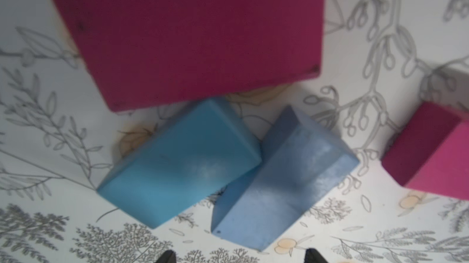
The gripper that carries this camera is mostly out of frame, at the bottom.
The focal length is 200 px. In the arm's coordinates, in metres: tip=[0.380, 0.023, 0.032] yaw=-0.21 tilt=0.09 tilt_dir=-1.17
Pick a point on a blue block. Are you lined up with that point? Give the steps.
Blue block: pixel (204, 150)
Spot straight below the gripper: (236, 227)
Error right in the image ~ -0.011 m
Error up in the image ~ 0.057 m
Image right, in the arm's axes = (cos(yaw), sin(yaw)) = (cos(-0.21), sin(-0.21)) = (0.978, -0.208)
Image up, in the arm's axes = (-sin(yaw), cos(yaw)) = (0.208, 0.978)
Move = error right * image right + error up * image up = -0.011 * (0.978, -0.208) + 0.057 * (0.208, 0.978) = (0.001, 0.058) m
Target = tip + move = (0.380, 0.023) + (0.001, 0.058) = (0.381, 0.081) m
Distance to move = sqrt(0.001**2 + 0.058**2) = 0.058 m
Lined up (within 0.02 m)? 0.058 >= 0.02, so no
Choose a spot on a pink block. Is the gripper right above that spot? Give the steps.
Pink block: pixel (452, 155)
Spot straight below the gripper: (236, 227)
Error right in the image ~ 0.073 m
Error up in the image ~ 0.054 m
Image right, in the arm's axes = (cos(yaw), sin(yaw)) = (cos(-0.21), sin(-0.21)) = (0.978, -0.208)
Image up, in the arm's axes = (-sin(yaw), cos(yaw)) = (0.208, 0.978)
Move = error right * image right + error up * image up = 0.073 * (0.978, -0.208) + 0.054 * (0.208, 0.978) = (0.083, 0.038) m
Target = tip + move = (0.380, 0.023) + (0.083, 0.038) = (0.463, 0.061) m
Distance to move = sqrt(0.083**2 + 0.038**2) = 0.091 m
Lined up (within 0.02 m)? 0.091 >= 0.02, so no
